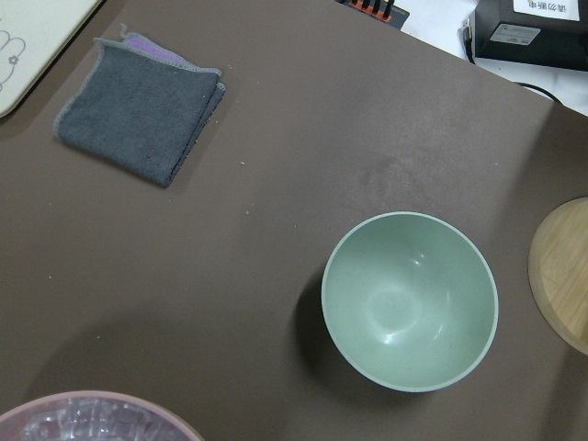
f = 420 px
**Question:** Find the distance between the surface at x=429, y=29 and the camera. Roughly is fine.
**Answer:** 0.56 m

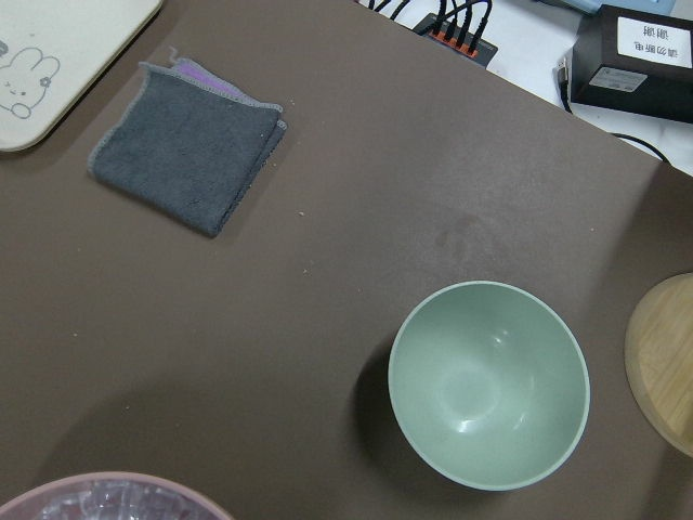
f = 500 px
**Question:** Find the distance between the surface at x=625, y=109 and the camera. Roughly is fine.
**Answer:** 0.58 m

